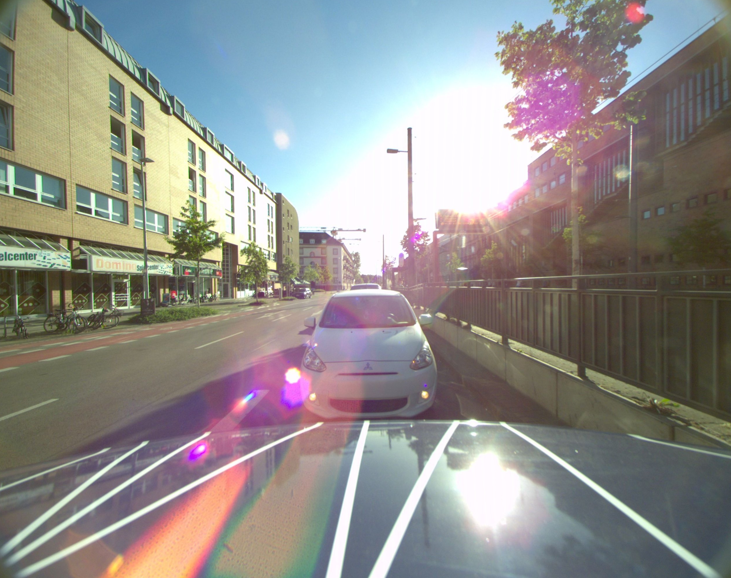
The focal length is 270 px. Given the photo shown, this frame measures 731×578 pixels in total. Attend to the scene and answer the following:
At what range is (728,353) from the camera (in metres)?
1.41

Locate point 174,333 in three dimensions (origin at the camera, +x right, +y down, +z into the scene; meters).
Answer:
(-8.01, 1.84, 11.15)

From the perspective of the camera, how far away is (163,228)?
22.8 metres

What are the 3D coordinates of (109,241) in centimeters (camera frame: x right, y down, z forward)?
(-1721, -317, 1794)

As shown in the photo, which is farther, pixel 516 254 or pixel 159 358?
pixel 516 254

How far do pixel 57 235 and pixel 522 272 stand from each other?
4812cm

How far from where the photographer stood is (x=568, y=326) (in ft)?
8.58

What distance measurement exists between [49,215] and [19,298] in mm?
4596

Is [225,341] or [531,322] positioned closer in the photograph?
[531,322]

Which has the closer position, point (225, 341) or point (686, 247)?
point (225, 341)

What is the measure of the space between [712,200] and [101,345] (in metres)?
39.9

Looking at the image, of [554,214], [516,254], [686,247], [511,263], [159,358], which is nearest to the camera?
[159,358]

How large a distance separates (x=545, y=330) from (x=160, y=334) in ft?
43.1

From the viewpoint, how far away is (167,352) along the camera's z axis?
7574mm

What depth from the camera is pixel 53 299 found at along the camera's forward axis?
50.4ft

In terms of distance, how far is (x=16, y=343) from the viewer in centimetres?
959

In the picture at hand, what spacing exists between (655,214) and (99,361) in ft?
129

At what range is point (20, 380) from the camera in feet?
18.0

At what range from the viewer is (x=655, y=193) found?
80.9ft

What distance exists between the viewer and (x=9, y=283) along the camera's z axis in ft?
45.0

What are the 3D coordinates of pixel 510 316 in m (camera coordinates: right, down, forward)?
(2.02, 0.38, 3.67)

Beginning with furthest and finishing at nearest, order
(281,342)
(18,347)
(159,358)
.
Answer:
(18,347), (281,342), (159,358)

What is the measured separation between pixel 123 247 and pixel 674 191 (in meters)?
45.0
